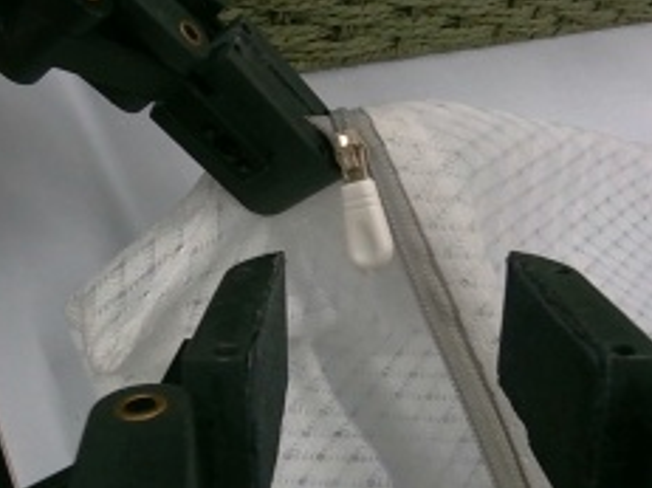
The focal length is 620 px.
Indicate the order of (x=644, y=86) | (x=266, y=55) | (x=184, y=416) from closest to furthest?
(x=184, y=416)
(x=266, y=55)
(x=644, y=86)

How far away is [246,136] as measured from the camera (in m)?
0.125

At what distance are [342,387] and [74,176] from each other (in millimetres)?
98

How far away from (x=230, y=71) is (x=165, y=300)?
0.055 m

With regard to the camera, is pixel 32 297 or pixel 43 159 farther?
pixel 43 159

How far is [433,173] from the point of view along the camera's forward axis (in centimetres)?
13.4

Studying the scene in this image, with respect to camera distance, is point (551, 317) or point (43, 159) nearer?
point (551, 317)

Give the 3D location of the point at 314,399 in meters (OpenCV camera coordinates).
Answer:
(-0.003, 0.039, 0.154)

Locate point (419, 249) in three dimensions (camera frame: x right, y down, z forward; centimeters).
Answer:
(1.9, 0.1, 12.7)

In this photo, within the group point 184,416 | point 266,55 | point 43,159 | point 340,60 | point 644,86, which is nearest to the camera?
point 184,416

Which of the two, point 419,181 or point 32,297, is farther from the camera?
point 32,297

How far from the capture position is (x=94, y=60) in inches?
4.15

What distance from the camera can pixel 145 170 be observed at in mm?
187

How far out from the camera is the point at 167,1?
4.30 inches

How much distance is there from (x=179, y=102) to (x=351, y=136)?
3.5 centimetres

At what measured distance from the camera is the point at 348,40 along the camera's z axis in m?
0.224

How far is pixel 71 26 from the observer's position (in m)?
0.095

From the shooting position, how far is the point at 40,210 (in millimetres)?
170

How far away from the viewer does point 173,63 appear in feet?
0.363

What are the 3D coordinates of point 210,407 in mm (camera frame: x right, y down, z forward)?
(-13, 19, 71)

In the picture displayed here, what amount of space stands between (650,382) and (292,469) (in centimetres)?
9.8

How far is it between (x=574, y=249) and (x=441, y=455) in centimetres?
7.9

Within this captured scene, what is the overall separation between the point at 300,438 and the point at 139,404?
0.282ft
